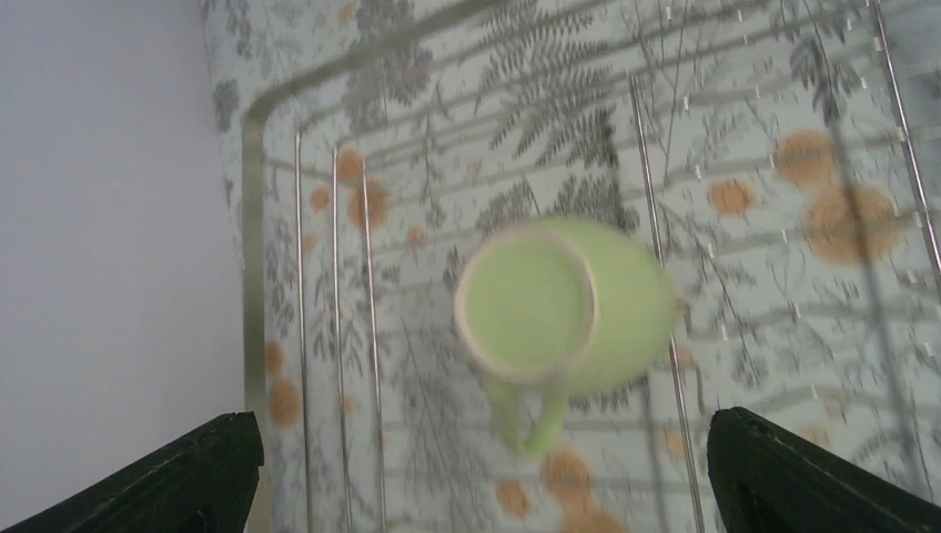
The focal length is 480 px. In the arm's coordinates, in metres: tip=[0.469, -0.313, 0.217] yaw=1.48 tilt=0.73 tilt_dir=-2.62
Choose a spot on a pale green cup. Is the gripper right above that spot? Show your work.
Pale green cup: pixel (566, 308)
Spot straight below the gripper: (599, 388)
Gap right in the image ~ -0.007 m
Gap up in the image ~ 0.030 m
Image right, in the arm's axes = (cos(yaw), sin(yaw)) = (cos(1.48), sin(1.48)) = (0.091, 0.996)
Image up, in the arm's axes = (-sin(yaw), cos(yaw)) = (-0.996, 0.091)
Move = gap right * image right + gap up * image up = -0.007 * (0.091, 0.996) + 0.030 * (-0.996, 0.091) = (-0.031, -0.004) m
Target = tip + move = (0.469, -0.313) + (-0.031, -0.004) = (0.438, -0.317) m
Length of the move = sqrt((-0.031)**2 + (-0.004)**2) = 0.031 m
Lined up (within 0.02 m)? 0.031 >= 0.02, so no
